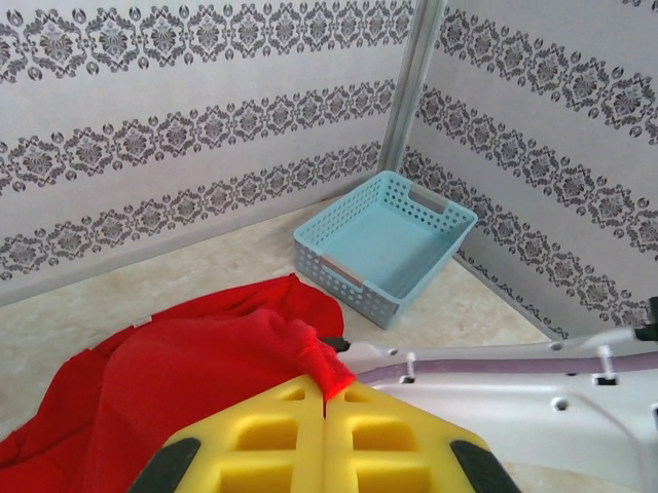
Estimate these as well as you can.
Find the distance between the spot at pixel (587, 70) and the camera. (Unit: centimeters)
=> Roughly 54.9 cm.
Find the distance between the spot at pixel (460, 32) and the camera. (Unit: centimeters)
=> Roughly 68.1 cm.
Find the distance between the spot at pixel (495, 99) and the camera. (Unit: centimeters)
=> Roughly 67.2 cm.
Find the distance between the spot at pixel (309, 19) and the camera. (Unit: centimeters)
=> Roughly 60.3 cm.
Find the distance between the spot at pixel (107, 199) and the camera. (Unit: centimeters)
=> Roughly 58.8 cm.
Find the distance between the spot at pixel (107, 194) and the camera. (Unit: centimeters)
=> Roughly 58.3 cm.
